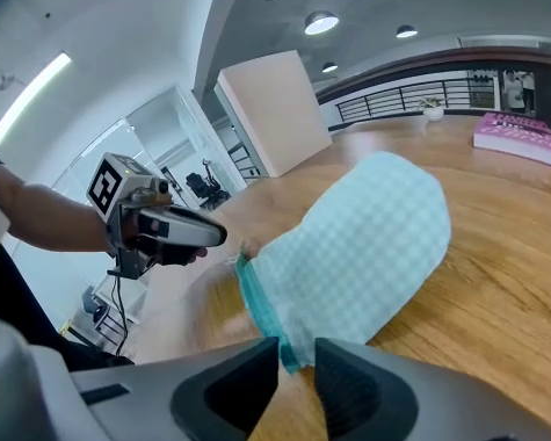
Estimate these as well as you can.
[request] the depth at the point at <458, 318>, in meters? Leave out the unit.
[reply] 0.063
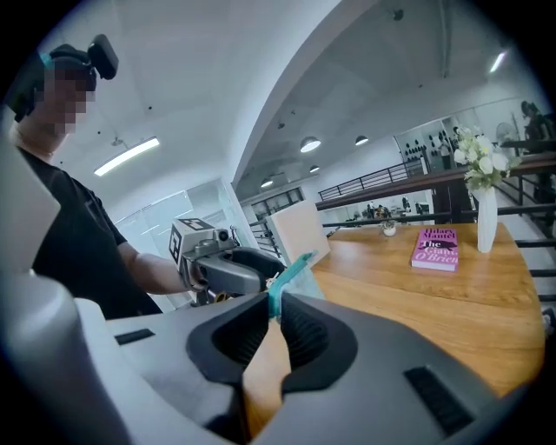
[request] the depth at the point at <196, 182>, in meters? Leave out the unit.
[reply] 2.607
